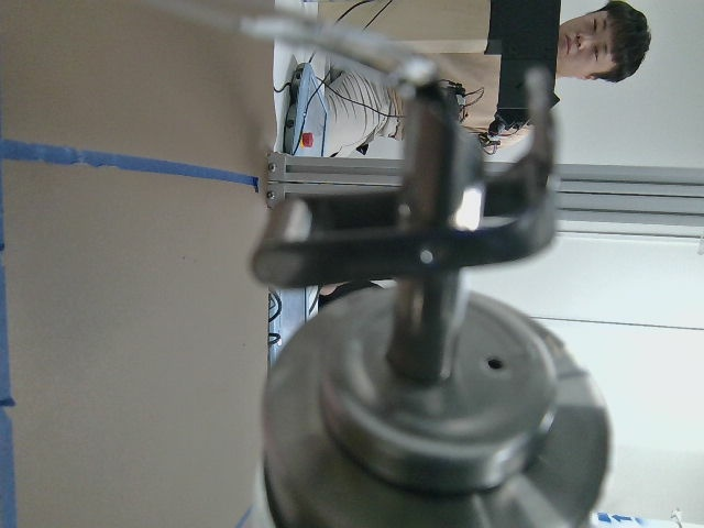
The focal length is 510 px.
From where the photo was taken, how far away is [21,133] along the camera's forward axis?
260 mm

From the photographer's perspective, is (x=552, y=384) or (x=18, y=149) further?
(x=18, y=149)

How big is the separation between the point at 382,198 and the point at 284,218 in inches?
1.15

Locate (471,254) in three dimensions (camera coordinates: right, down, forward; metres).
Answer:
(0.028, -0.002, 0.121)

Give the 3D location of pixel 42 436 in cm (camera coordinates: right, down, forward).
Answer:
(-17.6, 9.9, 28.8)

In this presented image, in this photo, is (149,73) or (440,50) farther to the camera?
(440,50)

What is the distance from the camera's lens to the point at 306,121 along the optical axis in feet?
3.38

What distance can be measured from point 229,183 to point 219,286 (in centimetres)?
10.5

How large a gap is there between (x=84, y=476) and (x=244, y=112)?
1.231 ft

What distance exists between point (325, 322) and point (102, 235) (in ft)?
0.76

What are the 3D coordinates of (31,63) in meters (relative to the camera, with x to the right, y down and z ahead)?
(-0.168, -0.104, 0.264)

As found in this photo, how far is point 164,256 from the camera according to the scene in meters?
0.40

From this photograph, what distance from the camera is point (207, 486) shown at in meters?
0.51

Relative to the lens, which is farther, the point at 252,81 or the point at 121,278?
the point at 252,81

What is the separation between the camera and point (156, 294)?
397mm

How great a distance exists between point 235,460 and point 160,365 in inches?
8.90

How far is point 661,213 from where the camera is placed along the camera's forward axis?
21.44 inches

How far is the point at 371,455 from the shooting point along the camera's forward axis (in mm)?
126

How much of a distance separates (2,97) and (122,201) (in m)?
0.11

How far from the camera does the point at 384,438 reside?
0.413 ft

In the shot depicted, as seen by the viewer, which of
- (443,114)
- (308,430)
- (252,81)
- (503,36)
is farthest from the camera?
(503,36)

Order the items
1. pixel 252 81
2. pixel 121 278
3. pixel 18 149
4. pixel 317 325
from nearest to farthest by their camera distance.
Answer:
pixel 317 325 → pixel 18 149 → pixel 121 278 → pixel 252 81

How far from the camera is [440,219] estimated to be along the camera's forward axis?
121mm
